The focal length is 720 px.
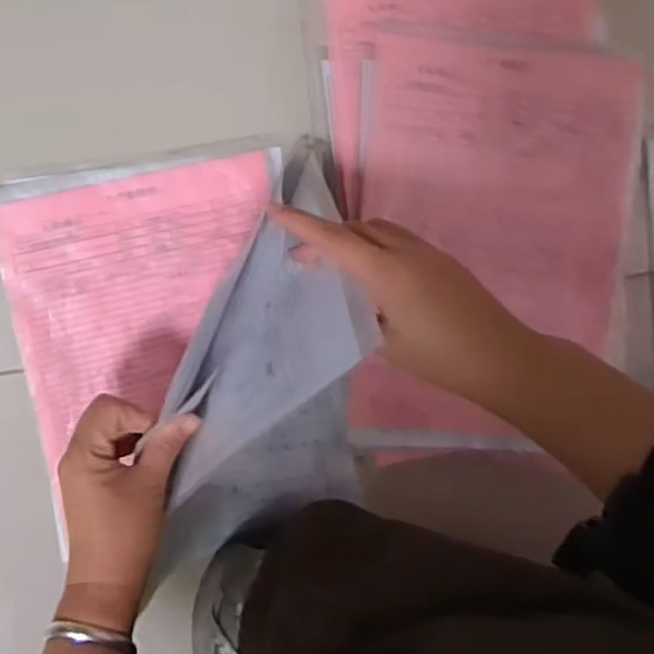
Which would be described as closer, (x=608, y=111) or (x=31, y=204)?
(x=31, y=204)

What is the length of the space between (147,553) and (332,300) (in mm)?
181

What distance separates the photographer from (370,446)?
1.931 ft

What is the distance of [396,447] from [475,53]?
30.6 cm

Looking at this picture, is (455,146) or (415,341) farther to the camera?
(455,146)

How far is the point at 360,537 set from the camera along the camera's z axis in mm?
476

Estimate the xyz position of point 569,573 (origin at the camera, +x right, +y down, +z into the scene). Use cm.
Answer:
(11.2, 11.5, 40.0)

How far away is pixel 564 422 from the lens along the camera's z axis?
1.230 feet

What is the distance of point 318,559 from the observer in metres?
0.488

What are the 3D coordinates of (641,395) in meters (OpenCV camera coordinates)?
(0.141, 0.027, 0.377)

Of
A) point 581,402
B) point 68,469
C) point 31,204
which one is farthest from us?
point 31,204

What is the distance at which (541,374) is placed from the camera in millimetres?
386

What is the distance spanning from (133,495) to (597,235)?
399mm

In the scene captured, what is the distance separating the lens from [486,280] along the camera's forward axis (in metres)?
0.593

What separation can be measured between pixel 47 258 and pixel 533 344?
12.67 inches

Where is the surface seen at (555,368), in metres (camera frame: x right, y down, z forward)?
(0.108, 0.016, 0.388)

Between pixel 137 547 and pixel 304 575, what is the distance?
121 millimetres

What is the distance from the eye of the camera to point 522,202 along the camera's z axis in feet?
1.903

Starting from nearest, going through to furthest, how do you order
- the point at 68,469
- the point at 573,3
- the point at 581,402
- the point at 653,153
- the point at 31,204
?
1. the point at 581,402
2. the point at 68,469
3. the point at 31,204
4. the point at 573,3
5. the point at 653,153

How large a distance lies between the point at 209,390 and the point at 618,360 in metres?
0.338

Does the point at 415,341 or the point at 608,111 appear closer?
the point at 415,341

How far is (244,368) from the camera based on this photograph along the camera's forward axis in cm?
44.7

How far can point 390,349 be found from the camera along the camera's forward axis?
1.321ft
